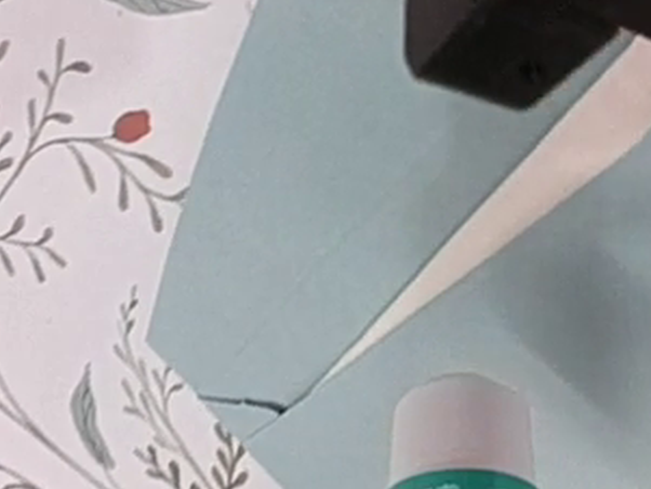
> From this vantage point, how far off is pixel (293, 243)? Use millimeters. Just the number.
160
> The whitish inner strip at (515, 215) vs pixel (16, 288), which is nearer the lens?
whitish inner strip at (515, 215)
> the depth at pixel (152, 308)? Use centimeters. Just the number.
17.6
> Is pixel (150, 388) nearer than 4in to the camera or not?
No
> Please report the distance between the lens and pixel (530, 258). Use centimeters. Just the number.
14.3
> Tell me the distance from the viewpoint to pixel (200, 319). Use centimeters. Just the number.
17.1
